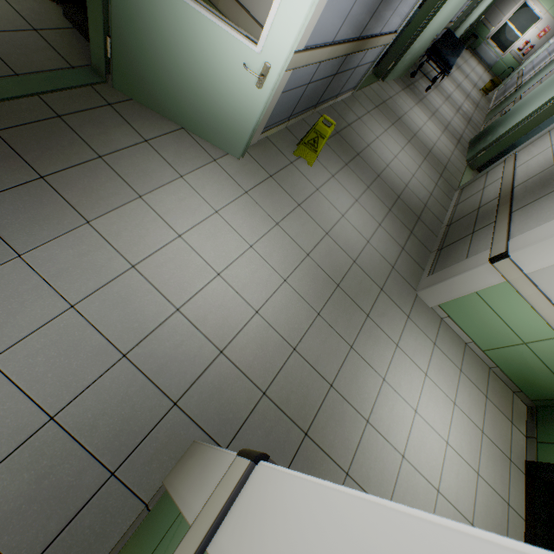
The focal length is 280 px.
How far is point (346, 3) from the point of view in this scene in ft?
8.88

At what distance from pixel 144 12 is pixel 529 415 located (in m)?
6.34

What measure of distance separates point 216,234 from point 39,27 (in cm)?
274

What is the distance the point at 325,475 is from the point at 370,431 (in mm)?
640

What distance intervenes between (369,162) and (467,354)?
335 centimetres

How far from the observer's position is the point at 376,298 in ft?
11.3

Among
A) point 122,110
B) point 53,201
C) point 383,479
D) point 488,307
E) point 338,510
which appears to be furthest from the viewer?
point 488,307

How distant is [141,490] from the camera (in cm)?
173

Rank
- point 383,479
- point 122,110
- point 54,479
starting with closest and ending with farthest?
point 54,479
point 383,479
point 122,110

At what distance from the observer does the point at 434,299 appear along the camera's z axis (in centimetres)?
375

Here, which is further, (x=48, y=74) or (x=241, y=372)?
(x=48, y=74)

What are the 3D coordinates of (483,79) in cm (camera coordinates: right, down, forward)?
(966, -925, 1296)

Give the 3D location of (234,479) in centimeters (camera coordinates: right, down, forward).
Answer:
(-16, 76, 103)

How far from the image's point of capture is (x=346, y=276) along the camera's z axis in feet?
11.0

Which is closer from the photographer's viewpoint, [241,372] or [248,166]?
[241,372]

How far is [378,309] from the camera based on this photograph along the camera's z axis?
3.38 meters

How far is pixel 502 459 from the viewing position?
10.9 feet

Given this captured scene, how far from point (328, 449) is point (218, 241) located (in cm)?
213

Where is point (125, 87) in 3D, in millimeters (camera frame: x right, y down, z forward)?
(-1549, -1928, 2824)

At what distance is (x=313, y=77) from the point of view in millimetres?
3486

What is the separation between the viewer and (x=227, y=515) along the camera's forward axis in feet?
3.07

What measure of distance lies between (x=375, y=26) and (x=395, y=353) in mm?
4319

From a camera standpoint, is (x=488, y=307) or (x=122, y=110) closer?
(x=122, y=110)
